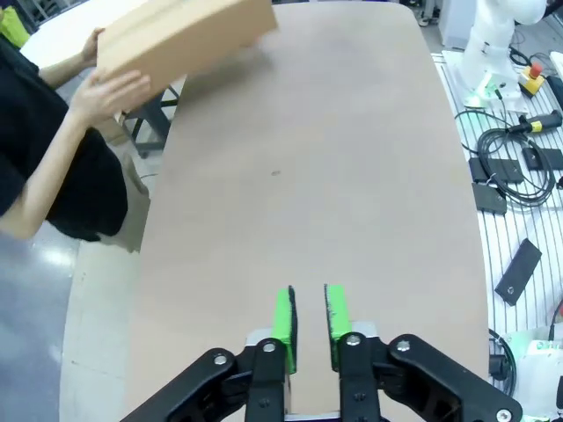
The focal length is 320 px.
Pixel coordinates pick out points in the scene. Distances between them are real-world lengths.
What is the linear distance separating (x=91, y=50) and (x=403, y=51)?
29.60 inches

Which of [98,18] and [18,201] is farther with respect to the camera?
[98,18]

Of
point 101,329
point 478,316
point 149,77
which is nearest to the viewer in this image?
point 478,316

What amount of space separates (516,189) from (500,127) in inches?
7.38

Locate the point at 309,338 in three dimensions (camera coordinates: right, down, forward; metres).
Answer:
(0.044, 0.184, 0.446)

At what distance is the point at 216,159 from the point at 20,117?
398mm

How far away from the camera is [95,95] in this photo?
18.98 inches

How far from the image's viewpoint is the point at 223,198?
0.560 m

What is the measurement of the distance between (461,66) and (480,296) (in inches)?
25.84

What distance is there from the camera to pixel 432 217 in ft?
1.610

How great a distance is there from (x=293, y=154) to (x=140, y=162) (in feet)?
5.068

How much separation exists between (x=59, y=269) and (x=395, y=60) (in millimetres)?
2003

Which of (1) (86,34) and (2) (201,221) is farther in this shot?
(1) (86,34)

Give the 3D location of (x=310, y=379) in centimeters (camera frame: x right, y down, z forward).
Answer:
(4.6, 24.2, 42.2)

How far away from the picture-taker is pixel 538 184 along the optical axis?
2.028 ft

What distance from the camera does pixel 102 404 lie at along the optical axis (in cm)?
123.9

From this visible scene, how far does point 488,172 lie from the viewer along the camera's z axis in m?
0.635

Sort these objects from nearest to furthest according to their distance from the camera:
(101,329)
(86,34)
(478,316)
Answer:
(478,316)
(86,34)
(101,329)

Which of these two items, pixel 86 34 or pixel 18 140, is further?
pixel 86 34

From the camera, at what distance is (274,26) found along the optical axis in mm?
571

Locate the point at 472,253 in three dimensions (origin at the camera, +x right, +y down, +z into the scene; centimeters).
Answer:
(31.8, 6.5, 45.5)

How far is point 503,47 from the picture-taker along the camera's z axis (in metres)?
0.580

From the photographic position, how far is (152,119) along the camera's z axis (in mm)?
1514
